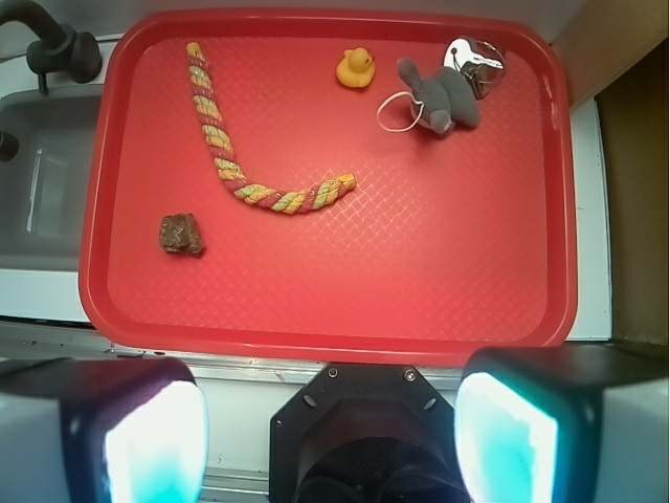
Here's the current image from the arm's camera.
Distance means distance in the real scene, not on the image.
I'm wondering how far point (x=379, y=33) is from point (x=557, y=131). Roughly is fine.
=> Looks like 18 centimetres.
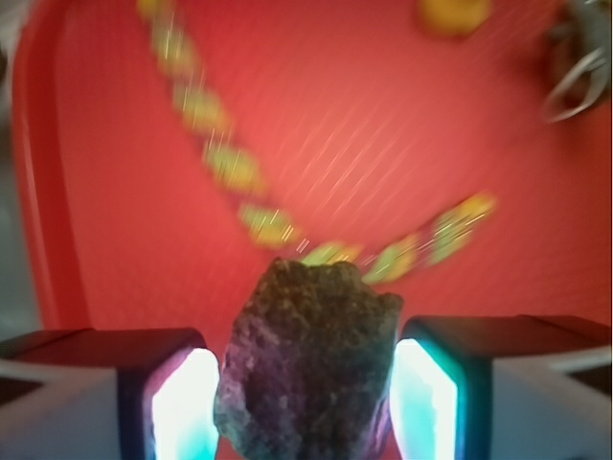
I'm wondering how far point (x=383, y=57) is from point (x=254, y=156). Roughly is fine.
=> Looks like 8 centimetres.
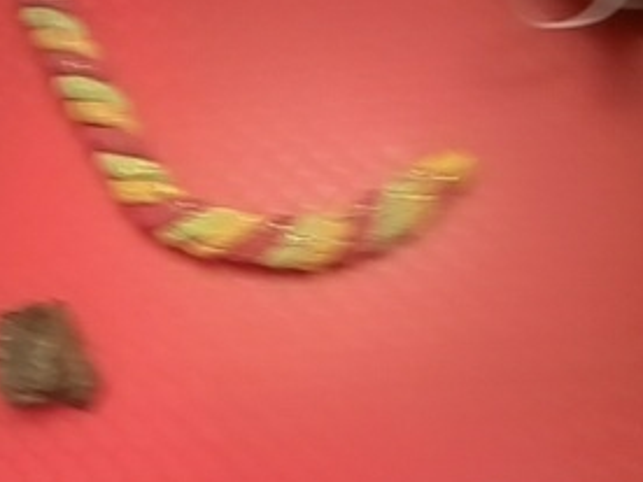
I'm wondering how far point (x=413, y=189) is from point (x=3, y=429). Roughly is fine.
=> Looks like 16 centimetres.
